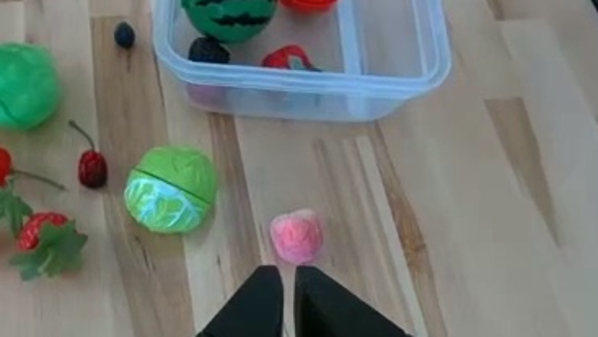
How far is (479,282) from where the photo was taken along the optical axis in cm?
33.4

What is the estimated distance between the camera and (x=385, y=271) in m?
0.32

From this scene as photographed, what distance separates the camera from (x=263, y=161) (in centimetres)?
34.1

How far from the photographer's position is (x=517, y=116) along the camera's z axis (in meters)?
0.40

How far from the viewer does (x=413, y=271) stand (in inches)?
12.90

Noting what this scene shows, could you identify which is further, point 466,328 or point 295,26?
point 295,26

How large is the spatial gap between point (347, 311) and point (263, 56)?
31.5 cm

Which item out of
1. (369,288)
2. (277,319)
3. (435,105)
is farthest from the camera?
(435,105)

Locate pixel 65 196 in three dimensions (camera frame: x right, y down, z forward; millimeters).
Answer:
(-139, 16, 303)

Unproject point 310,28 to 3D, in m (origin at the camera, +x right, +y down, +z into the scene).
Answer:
(0.007, -0.103, 0.398)

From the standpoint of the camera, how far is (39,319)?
26.8 centimetres

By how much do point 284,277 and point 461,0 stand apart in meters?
0.28

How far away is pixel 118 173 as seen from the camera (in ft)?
1.04

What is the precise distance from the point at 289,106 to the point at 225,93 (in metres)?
0.04

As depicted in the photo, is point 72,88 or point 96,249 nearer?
point 96,249

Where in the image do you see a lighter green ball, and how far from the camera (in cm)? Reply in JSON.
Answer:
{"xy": [170, 189], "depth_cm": 27.8}

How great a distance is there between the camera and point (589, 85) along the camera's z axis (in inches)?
16.86

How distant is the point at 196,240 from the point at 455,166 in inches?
7.16
